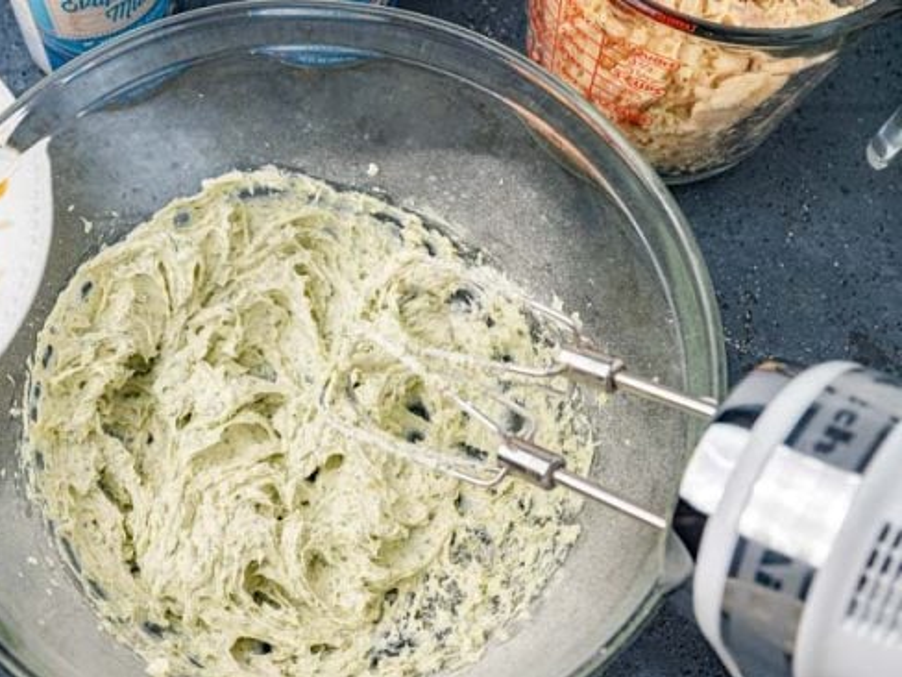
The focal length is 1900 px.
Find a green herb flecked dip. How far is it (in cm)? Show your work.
Pixel: (274, 463)
Edge pixels: (113, 246), (474, 657)
Span in pixels = √((474 − 113)² + (657 − 246)²) = 547 px
Real span ≈ 18.5 cm
Distance from the camera = focal length × real span / span in pixels = 1900 × 18.5 / 547 = 64.3 cm
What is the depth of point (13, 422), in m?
0.641
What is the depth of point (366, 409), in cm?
64.7
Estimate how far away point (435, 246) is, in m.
0.676
